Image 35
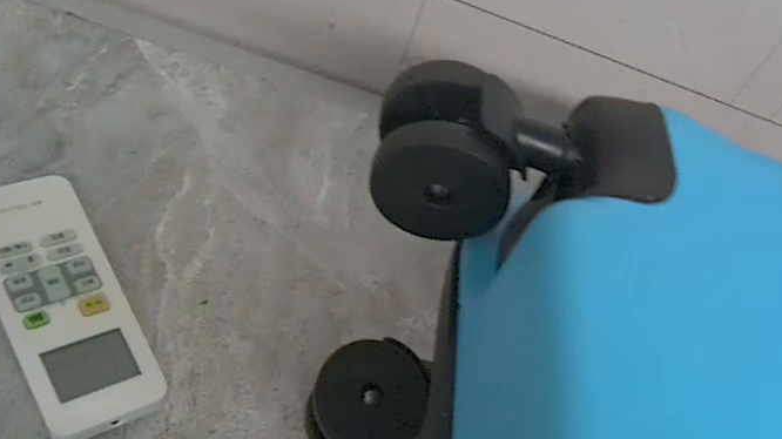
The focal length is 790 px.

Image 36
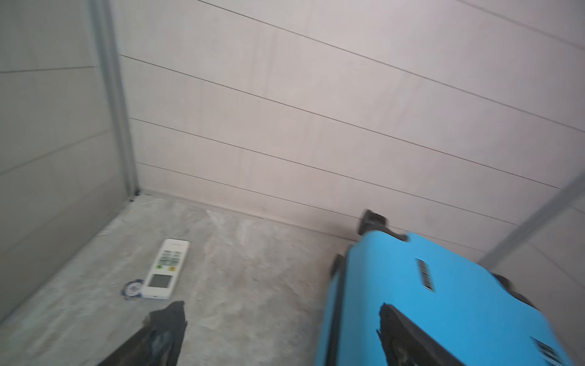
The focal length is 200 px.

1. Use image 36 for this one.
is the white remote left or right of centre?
Left.
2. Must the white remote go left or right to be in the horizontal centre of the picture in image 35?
Right.
